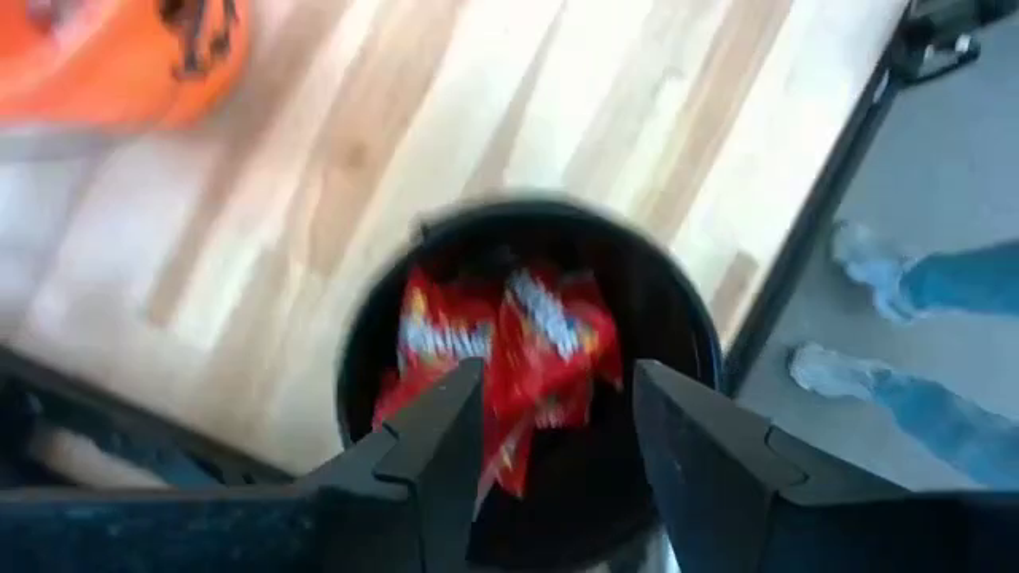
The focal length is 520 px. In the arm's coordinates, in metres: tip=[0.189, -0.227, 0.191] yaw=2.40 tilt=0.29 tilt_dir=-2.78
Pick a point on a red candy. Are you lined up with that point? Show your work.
Red candy: pixel (510, 341)
Spot straight below the gripper: (499, 308)
Gap right in the image ≈ 0.005 m
Gap up in the image ≈ -0.016 m
Image right, in the arm's axes = (cos(yaw), sin(yaw)) = (cos(2.40), sin(2.40)) = (-0.737, 0.675)
Image up, in the arm's axes = (-sin(yaw), cos(yaw)) = (-0.675, -0.737)
Move = gap right × image right + gap up × image up = 0.005 × (-0.737, 0.675) + (-0.016) × (-0.675, -0.737) = (0.007, 0.015) m
Goal = tip + move = (0.189, -0.227) + (0.007, 0.015) = (0.196, -0.212) m
Distance to move = √(0.007² + 0.015²) = 0.017 m
Lined up (within 0.02 m)? 0.017 < 0.02, so yes
